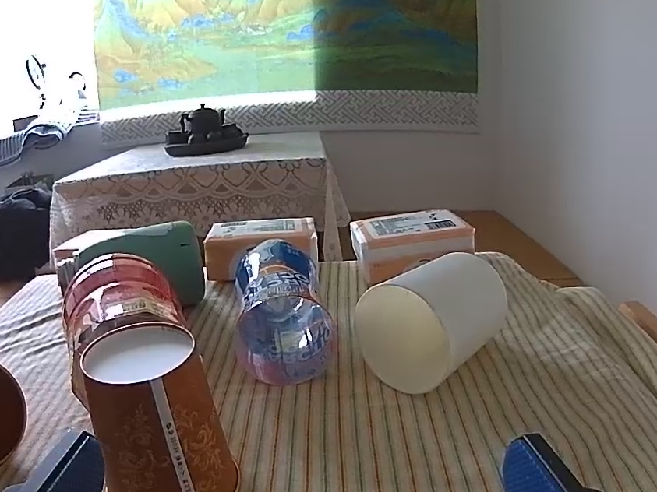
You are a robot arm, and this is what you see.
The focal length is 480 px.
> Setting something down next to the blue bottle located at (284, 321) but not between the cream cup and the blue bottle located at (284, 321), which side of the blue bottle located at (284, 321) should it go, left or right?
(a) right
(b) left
b
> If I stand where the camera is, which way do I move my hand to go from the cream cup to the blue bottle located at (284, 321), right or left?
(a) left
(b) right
a
